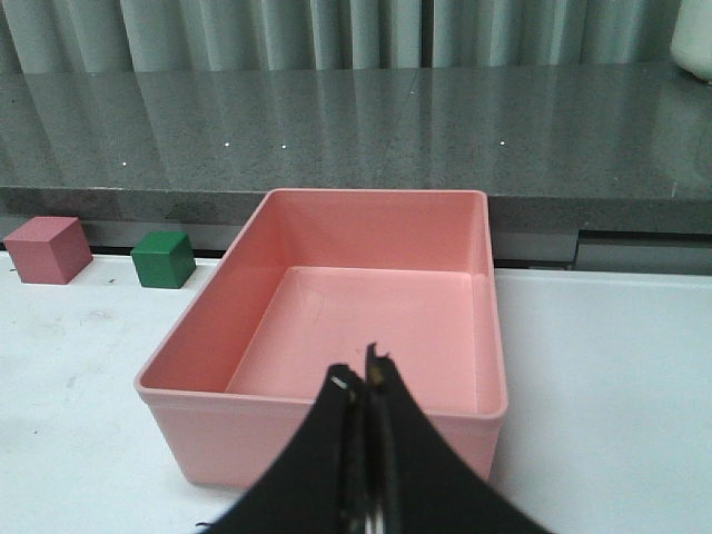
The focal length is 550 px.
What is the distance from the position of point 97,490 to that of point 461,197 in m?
0.42

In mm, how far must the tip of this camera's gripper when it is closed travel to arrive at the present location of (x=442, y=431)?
229

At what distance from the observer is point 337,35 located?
117.8 centimetres

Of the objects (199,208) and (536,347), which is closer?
(536,347)

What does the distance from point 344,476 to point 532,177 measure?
0.61 metres

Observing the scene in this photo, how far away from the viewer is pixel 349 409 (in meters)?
0.09

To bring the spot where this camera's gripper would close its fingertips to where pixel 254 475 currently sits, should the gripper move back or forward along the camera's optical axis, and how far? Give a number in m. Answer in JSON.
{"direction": "forward", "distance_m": 0.272}

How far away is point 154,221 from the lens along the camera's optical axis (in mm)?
683

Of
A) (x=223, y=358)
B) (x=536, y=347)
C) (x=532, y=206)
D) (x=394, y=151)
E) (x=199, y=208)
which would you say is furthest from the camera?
(x=394, y=151)

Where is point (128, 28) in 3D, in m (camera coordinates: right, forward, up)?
(-0.498, 1.229, 0.502)

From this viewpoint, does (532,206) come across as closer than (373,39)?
Yes

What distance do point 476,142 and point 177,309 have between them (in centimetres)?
44.2

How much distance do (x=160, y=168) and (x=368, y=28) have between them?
2.049 feet

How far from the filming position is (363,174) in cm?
67.3

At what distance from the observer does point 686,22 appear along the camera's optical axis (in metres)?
0.93

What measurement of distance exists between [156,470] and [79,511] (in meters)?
0.06

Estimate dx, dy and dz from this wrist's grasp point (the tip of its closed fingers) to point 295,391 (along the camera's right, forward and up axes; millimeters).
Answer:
(-53, 366, -88)

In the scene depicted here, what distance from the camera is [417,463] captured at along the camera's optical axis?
0.250 ft

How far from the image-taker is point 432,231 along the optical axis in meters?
0.61

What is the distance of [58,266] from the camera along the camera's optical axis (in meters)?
0.65

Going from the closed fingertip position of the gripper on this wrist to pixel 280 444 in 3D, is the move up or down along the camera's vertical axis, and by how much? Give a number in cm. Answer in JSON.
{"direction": "down", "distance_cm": 9.4}

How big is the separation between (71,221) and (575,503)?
0.62 m

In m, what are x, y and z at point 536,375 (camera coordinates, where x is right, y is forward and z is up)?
(0.164, 0.489, -0.108)

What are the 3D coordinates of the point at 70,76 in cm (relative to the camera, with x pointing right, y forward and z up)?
(-63.9, 125.3, 40.3)

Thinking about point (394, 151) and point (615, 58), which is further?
point (615, 58)

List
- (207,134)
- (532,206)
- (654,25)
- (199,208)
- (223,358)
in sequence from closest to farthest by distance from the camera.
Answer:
(223,358)
(532,206)
(199,208)
(207,134)
(654,25)

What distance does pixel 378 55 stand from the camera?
1182mm
